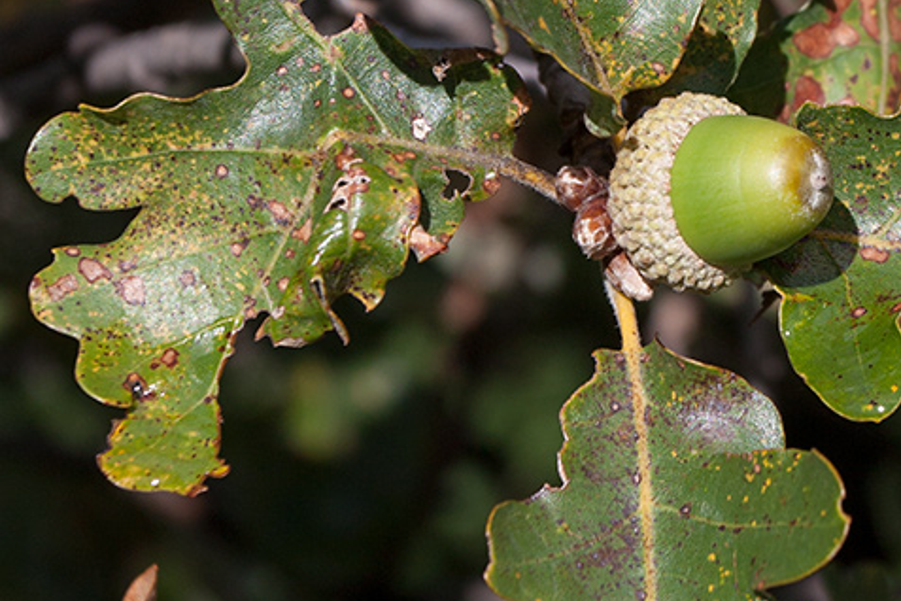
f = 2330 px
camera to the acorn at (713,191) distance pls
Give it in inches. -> From where the picture was taken, the acorn at (713,191) is about 8 in away.
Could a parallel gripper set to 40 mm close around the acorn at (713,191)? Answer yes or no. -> Yes
